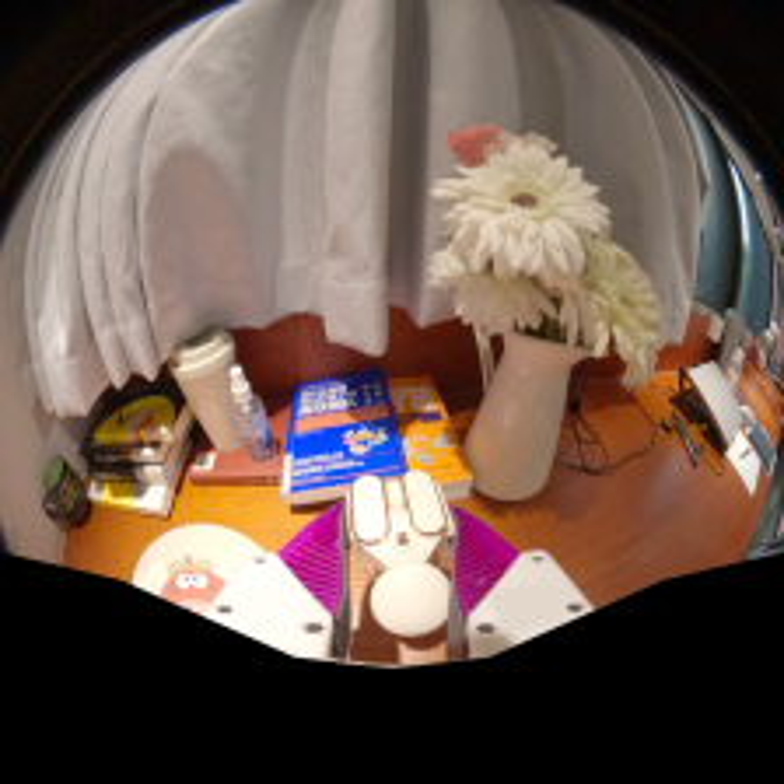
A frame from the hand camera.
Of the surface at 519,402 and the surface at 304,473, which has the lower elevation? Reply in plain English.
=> The surface at 304,473 is lower.
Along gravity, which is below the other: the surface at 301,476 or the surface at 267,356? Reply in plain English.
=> The surface at 301,476 is lower.
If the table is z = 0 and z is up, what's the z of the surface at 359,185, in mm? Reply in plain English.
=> It's 331 mm up.
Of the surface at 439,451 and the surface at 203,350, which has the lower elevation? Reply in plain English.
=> The surface at 439,451 is lower.
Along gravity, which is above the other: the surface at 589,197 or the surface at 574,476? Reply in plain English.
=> The surface at 589,197 is higher.
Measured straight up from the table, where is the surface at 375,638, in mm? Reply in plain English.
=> It's 0 mm up.
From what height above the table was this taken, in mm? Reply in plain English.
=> The camera is at 320 mm.
